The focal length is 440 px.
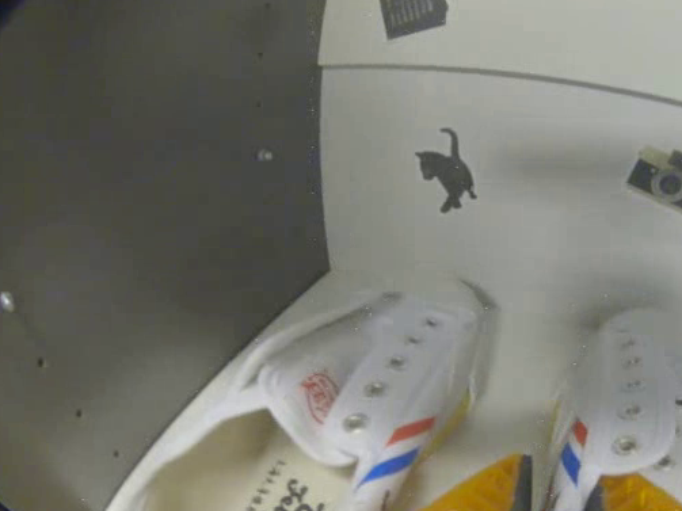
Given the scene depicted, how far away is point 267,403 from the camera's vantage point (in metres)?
0.14

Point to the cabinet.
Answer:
[125,198]

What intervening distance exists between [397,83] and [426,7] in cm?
5.3

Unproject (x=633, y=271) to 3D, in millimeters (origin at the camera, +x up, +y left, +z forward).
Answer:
(-8, -161, 207)

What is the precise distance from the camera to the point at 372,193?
28.4 cm

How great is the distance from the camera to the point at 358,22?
23.5 centimetres

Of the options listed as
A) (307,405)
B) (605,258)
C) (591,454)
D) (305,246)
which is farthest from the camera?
(305,246)

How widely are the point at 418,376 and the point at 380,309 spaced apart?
2.05 inches

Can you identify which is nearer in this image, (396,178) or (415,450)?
(415,450)

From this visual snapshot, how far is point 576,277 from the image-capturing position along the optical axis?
23.0 centimetres

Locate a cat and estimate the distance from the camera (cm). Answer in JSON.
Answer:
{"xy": [449, 167], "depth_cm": 24.5}

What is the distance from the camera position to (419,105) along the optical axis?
23.8 cm

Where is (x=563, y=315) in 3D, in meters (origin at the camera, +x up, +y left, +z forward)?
(-0.042, -0.135, 0.246)

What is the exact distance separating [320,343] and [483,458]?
3.51 inches

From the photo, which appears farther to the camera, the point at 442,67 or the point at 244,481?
the point at 442,67

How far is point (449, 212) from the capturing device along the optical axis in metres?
0.26

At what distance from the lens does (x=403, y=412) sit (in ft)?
0.47

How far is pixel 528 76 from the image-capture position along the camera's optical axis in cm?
19.6

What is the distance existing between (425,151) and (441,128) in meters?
0.02
